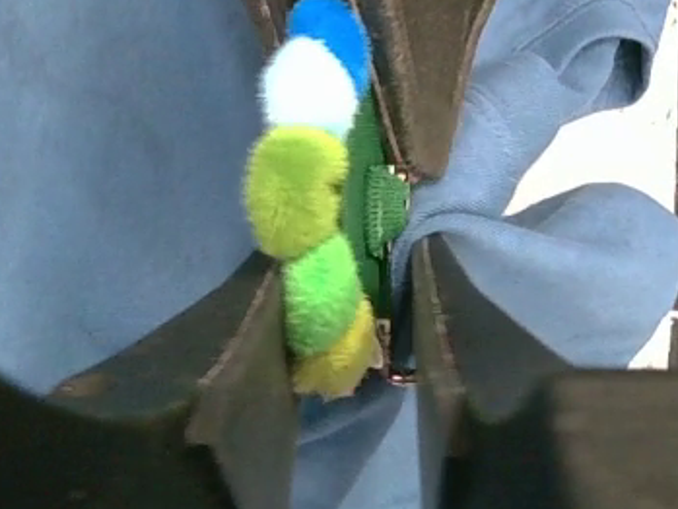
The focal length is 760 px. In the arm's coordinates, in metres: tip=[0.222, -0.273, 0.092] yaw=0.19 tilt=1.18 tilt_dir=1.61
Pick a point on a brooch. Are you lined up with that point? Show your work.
Brooch: pixel (311, 197)
Where the gripper would land if it went straight down: (358, 243)
Offset right in the picture ≈ -0.020 m
Offset up in the picture ≈ 0.000 m
Picture right, in the arm's axes = (cos(yaw), sin(yaw)) = (cos(0.19), sin(0.19)) = (0.982, 0.189)
Picture up, in the arm's axes = (-sin(yaw), cos(yaw)) = (-0.189, 0.982)
Move = offset right × picture right + offset up × picture up = -0.020 × (0.982, 0.189) + 0.000 × (-0.189, 0.982) = (-0.020, -0.004) m
Goal = tip + move = (0.222, -0.273) + (-0.020, -0.004) = (0.202, -0.277) m
Length of the move = √((-0.020)² + (-0.004)²) = 0.02040 m
Lined up (within 0.02 m)? 0.02040 ≥ 0.02, so no
